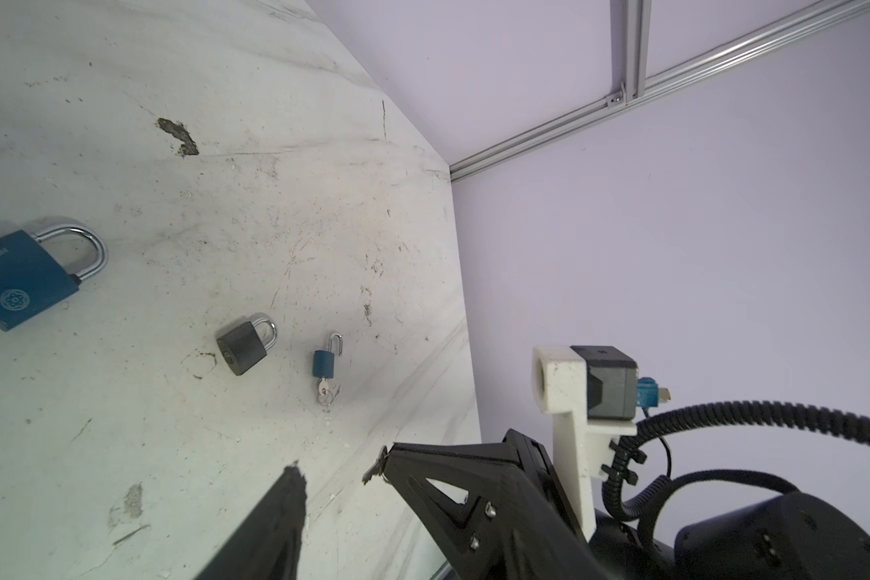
<question>Is 20 cm of forward travel enough to carry the fingertips beyond the point where they line up with the black padlock seen at (243, 349)?
(a) Yes
(b) No</question>
<answer>(a) Yes</answer>
<question>Consider the black padlock seen at (243, 349). Is the big blue padlock seen at (6, 276) to its right or its left in the image?
(a) right
(b) left</question>
<answer>(b) left</answer>
<question>If the gripper moves 15 cm straight forward, do its fingertips overshoot the position level with the big blue padlock seen at (6, 276)?
(a) Yes
(b) No</question>
<answer>(a) Yes</answer>
